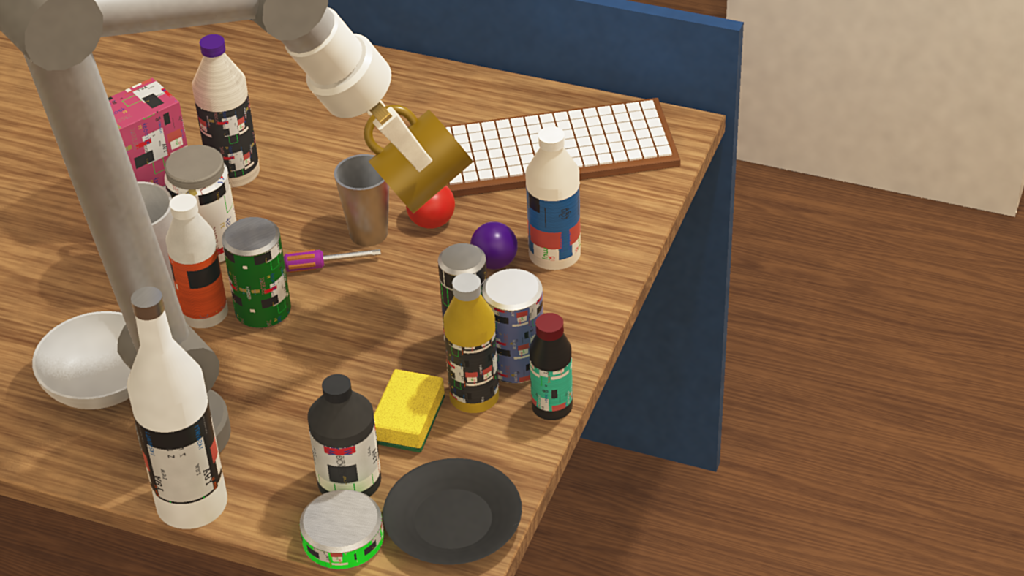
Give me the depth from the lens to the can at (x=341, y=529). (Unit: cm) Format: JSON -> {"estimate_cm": 204}
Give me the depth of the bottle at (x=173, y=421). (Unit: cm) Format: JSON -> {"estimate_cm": 198}
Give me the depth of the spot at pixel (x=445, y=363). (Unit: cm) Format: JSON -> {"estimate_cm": 226}
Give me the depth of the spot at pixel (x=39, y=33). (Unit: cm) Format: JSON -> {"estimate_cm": 173}
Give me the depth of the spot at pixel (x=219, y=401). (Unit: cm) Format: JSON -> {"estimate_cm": 218}
